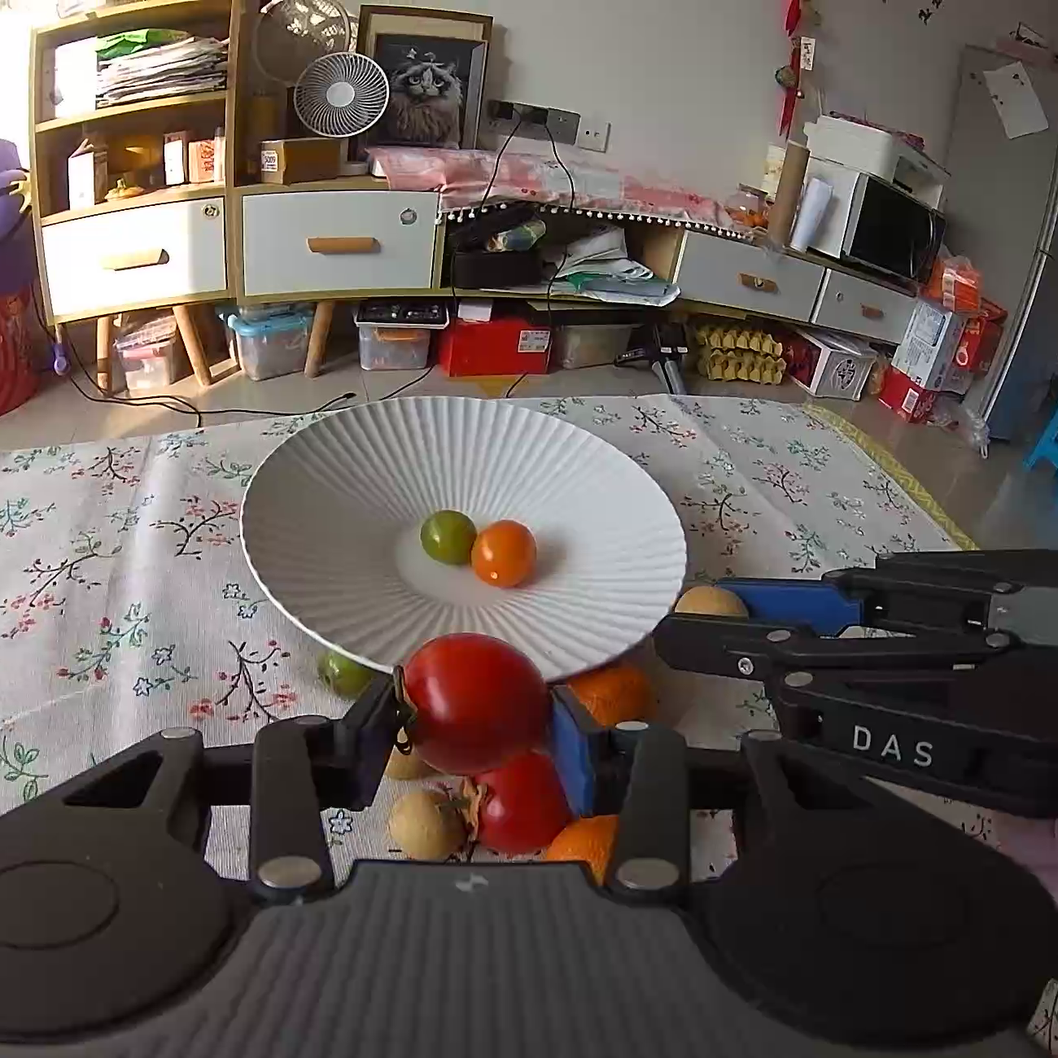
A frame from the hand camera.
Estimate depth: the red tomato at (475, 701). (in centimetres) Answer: 13.3 centimetres or so.
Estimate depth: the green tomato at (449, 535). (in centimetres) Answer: 29.0 centimetres or so.
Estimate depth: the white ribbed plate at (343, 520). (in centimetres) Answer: 29.8 centimetres or so.
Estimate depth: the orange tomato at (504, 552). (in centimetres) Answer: 27.9 centimetres or so.
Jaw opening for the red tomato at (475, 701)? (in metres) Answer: Roughly 0.032 metres.
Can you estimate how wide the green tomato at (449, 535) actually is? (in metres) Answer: Roughly 0.026 metres.
